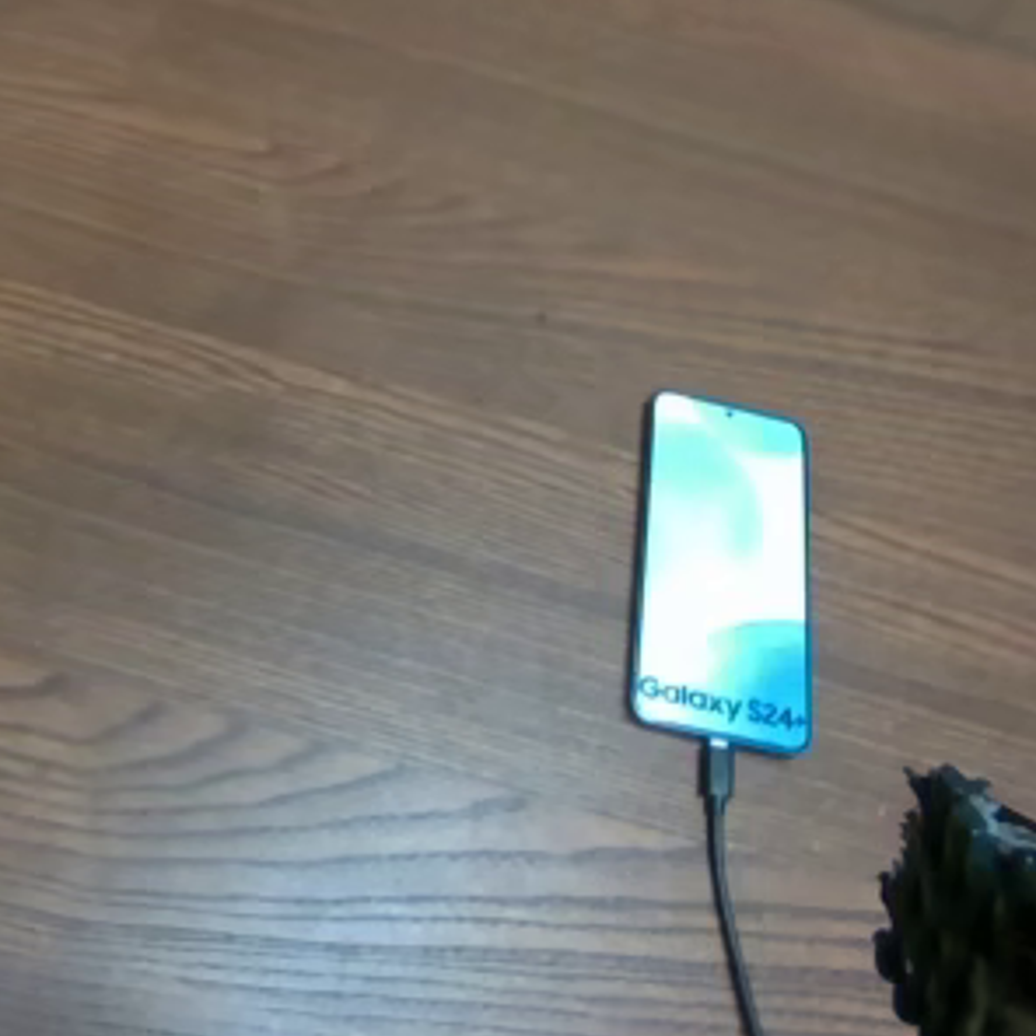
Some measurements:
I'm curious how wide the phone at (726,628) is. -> 7.5 centimetres.
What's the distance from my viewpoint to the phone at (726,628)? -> 47.3 centimetres.
